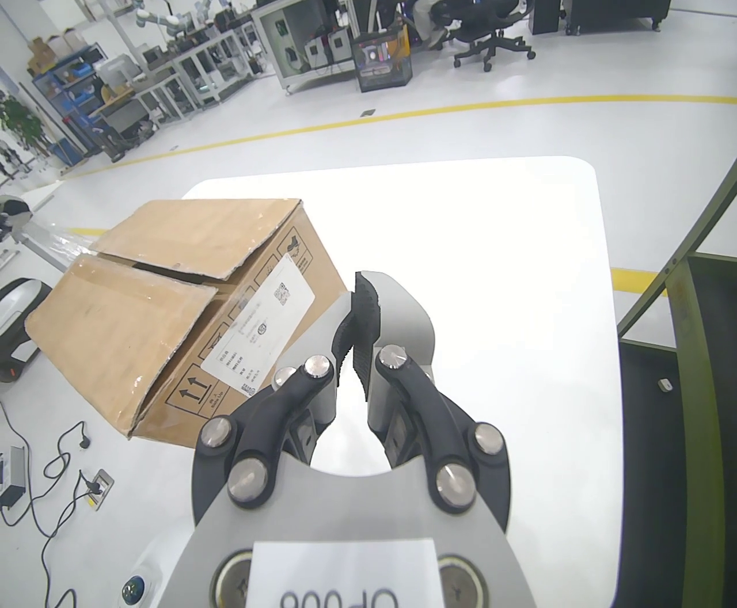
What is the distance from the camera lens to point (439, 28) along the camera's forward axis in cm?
260.7

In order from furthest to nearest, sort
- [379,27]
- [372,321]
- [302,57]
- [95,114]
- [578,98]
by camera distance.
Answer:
[95,114], [302,57], [379,27], [578,98], [372,321]

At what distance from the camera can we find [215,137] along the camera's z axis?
3015 millimetres

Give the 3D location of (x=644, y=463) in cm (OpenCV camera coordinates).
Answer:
(64.2, 36.0, 54.2)

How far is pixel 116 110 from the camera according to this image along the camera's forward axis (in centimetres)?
378.1

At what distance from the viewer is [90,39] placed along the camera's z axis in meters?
3.65

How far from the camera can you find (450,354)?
11.95 inches

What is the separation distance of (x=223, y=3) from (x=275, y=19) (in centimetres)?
229.6

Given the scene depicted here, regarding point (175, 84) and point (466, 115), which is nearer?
point (466, 115)

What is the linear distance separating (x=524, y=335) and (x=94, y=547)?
1.47 meters

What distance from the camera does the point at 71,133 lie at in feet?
12.69

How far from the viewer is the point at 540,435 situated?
23.6 cm

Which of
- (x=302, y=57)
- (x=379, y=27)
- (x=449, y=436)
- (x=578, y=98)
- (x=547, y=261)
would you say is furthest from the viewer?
(x=302, y=57)

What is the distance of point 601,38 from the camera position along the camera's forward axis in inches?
76.99

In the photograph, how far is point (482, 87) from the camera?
1943mm

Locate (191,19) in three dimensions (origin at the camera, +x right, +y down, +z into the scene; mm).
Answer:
(-2357, -4068, 3620)

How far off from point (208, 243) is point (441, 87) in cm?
263.7

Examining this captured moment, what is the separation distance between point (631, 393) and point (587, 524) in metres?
0.67

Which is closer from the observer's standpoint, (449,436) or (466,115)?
(449,436)

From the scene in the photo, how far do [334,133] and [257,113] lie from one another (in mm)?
1543

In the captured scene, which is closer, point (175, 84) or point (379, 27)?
point (379, 27)

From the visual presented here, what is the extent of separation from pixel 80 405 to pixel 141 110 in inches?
188.78

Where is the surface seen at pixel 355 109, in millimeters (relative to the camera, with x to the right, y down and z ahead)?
(1, -1650, 2325)
